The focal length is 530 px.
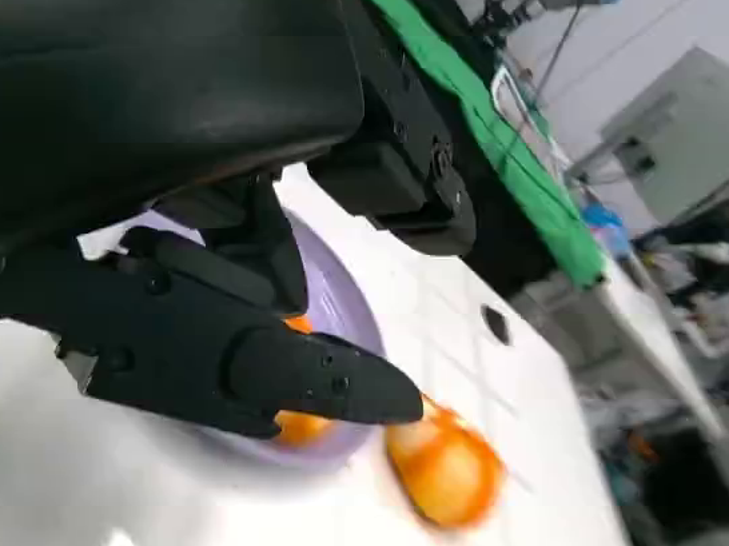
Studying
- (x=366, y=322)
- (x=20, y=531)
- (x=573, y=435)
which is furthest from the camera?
(x=573, y=435)

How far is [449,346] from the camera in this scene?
0.509m

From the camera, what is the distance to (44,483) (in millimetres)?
206

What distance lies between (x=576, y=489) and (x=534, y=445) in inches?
2.62

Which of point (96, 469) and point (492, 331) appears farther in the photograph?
point (492, 331)

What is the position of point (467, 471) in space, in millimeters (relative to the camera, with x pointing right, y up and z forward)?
(64, -123, 322)

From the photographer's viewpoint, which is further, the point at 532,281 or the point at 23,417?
the point at 532,281

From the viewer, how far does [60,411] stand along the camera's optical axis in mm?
226

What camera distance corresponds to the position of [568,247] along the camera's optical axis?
2.519ft

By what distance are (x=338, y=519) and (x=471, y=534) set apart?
0.413 feet

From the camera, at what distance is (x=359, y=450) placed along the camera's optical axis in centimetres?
33.9

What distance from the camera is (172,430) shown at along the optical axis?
0.257 metres

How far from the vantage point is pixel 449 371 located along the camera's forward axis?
47.9 cm

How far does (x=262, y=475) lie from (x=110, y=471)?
79 mm

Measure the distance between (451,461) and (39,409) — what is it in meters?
0.224

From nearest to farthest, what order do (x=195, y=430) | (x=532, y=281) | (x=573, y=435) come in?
(x=195, y=430), (x=573, y=435), (x=532, y=281)

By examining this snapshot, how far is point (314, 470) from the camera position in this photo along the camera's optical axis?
30.3cm

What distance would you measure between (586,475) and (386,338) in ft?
1.000

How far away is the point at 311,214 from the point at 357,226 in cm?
6.1

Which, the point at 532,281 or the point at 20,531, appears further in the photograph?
the point at 532,281

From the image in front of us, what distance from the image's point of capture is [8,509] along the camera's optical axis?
19.3 cm

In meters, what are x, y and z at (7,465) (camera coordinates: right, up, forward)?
(-0.137, -0.074, 0.201)

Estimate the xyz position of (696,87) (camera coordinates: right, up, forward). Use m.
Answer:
(0.624, 0.351, 0.969)
